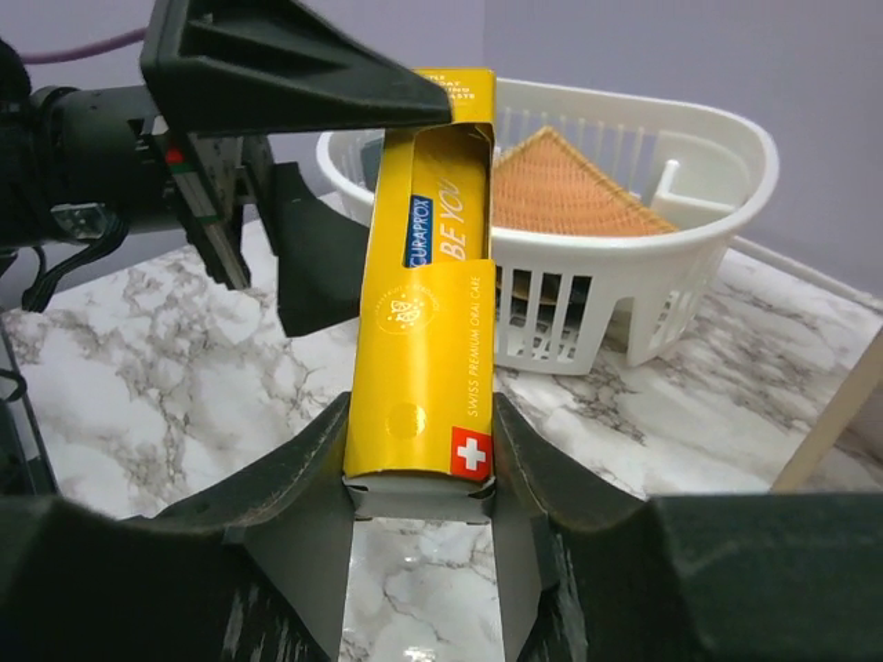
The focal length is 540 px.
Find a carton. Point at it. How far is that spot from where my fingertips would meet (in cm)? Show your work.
Where the fingertips would meet: at (423, 405), depth ≈ 14.9 cm
Carton: at (418, 461), depth ≈ 11.5 cm
Ahead = object depth - fingertip depth = 11.5 - 14.9 = -3.4 cm
Right of the fingertips ≈ 0.0 cm
Down from the fingertips ≈ 0.7 cm
Distance = √(ahead² + right² + down²) = √((-3.4)² + 0.0² + 0.7²) = 3.5 cm
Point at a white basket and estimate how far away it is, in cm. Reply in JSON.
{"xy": [700, 164], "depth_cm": 56.6}
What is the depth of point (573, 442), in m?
0.439
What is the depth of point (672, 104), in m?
0.565
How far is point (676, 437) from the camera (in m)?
0.442
